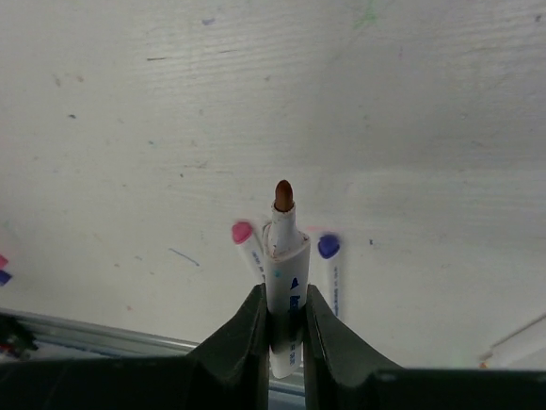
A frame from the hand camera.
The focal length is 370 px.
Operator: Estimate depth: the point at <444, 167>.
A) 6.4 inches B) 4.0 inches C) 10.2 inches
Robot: A)
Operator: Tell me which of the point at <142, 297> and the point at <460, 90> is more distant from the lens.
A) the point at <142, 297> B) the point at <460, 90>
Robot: A)
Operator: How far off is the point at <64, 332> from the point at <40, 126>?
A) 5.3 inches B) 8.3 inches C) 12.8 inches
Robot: C)
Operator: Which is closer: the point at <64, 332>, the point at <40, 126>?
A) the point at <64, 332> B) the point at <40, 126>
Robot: B)
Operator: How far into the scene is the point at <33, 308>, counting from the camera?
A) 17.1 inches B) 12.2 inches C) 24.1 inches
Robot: A)
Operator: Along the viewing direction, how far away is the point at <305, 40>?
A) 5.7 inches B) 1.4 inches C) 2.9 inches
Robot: A)
